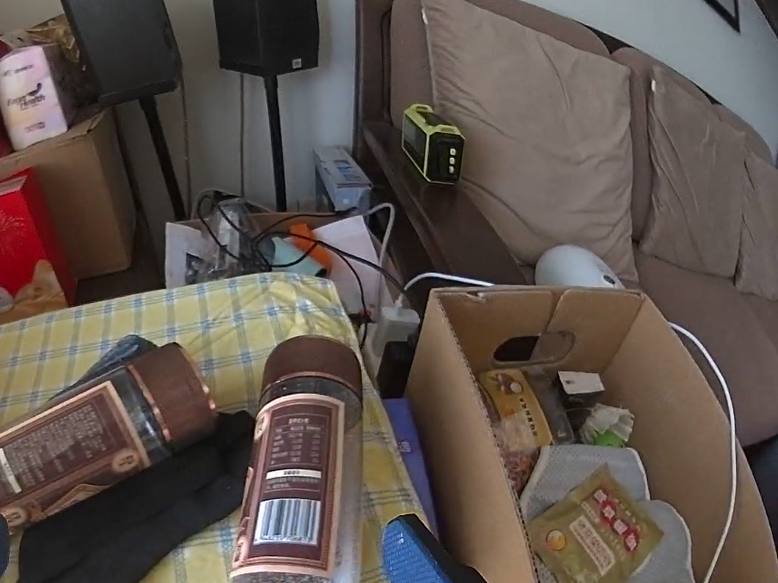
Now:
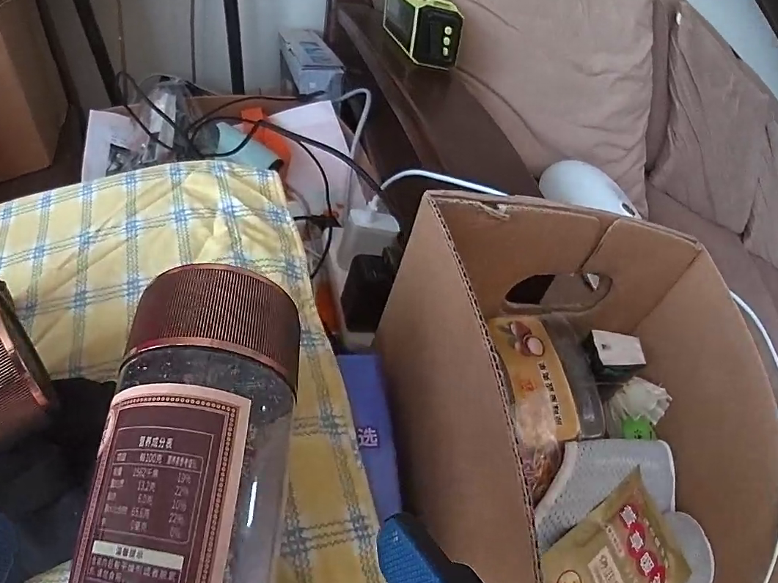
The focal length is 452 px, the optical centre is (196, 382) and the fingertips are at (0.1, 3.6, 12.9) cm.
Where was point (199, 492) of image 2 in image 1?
[325, 444]
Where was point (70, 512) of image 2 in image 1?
[222, 488]
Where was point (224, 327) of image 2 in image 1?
[326, 366]
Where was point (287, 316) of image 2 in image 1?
[357, 365]
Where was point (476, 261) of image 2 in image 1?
[466, 334]
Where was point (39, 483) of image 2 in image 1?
[202, 471]
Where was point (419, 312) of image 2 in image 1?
[432, 372]
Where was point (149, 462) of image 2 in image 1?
[296, 430]
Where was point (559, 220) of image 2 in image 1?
[522, 297]
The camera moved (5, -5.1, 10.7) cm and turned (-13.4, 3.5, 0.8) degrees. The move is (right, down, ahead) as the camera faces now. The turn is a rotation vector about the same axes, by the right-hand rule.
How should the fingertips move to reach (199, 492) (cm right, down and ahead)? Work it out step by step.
In image 1: (325, 444)
Lens distortion: small
Without the rotation = (325, 444) rotated by (13.4, -3.5, -0.8) degrees = (295, 336)
Parallax in y = 336 - 492 = -156 px
Pixels from centre = 336 - 382 = -46 px
Depth = (focal length × move down - pixels from centre × move ahead) / parallax = (452 × (-5.1) - (-46) × 10.7) / (-156) = (-2305.2 - (-492.2)) / (-156) = -1813 / (-156) = 11.6 cm
Right of the camera = (x - centre x) × depth / focal length = (199 - 196) × 11.6 / 452 = 0.1 cm
Down from the camera = (y - centre y) × depth / focal length = (492 - 382) × 11.6 / 452 = 2.8 cm
From the fingertips = (right, down, depth) - fingertips = (0.1, 2.8, 11.6) - (0.1, 3.6, 12.9) = (0.0, -0.8, -1.3) cm
Between the fingers? maybe
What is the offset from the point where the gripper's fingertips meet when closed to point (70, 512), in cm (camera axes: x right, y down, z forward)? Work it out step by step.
In image 1: (222, 488)
Lens distortion: small
Without the rotation = (222, 488) rotated by (13.4, -3.5, -0.8) degrees = (195, 380)
Parallax in y = 380 - 512 = -132 px
Pixels from centre = 380 - 382 = -2 px
Depth = (focal length × move down - pixels from centre × move ahead) / parallax = (452 × (-5.1) - (-2) × 10.7) / (-132) = (-2305.2 - (-21.4)) / (-132) = -2283.8 / (-132) = 17.3 cm
Right of the camera ≈ -5.1 cm
Down from the camera ≈ 5.3 cm
From the fingertips = (right, down, depth) - fingertips = (-5.1, 5.3, 17.3) - (0.1, 3.6, 12.9) = (-5.2, 1.7, 4.4) cm
Between the fingers? no
